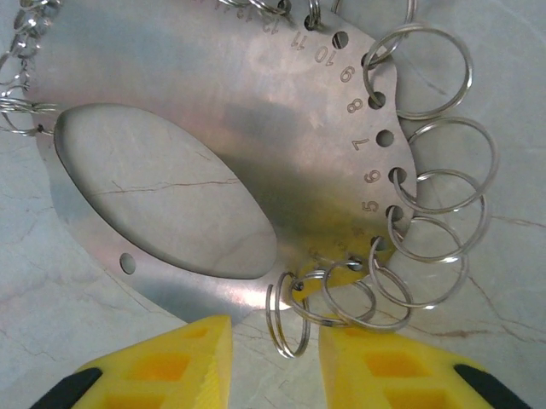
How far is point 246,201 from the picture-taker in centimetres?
10.9

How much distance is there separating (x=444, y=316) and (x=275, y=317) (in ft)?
0.163

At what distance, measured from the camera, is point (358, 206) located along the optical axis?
91 mm

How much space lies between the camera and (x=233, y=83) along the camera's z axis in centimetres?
10.5

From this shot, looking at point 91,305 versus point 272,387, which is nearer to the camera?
point 272,387

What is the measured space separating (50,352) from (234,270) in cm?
13.8

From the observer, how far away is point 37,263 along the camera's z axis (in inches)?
6.90

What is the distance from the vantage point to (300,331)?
0.106 m

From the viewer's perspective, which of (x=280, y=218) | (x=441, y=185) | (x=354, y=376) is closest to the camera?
(x=354, y=376)

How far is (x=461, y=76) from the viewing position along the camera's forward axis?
0.077 meters

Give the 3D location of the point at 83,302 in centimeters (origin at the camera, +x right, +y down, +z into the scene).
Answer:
(-8.9, 4.7, 16.0)

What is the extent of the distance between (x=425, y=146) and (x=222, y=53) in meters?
0.067

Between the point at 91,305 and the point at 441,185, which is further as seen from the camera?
the point at 91,305

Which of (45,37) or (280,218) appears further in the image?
(45,37)

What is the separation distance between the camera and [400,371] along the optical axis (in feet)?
0.232

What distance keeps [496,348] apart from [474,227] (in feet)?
0.099

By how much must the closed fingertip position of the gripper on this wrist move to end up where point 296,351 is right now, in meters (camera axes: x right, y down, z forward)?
(0.007, 0.012, 0.015)

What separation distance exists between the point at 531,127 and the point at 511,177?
0.037 ft

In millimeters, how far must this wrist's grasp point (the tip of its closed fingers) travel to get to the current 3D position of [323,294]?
18

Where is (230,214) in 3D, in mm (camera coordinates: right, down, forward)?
(-13, 3, 113)

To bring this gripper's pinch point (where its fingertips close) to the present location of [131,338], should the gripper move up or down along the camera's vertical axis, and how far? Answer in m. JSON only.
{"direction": "down", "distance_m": 0.023}

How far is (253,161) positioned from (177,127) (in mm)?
34

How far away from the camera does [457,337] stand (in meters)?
0.084

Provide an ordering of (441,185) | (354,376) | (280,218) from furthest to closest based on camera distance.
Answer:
(280,218)
(441,185)
(354,376)

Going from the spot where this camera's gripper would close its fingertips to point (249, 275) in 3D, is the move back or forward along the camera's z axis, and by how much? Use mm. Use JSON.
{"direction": "forward", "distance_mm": 19}

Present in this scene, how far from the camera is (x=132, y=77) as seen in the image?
0.411ft

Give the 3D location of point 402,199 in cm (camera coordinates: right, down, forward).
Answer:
(3.4, -0.1, 8.6)
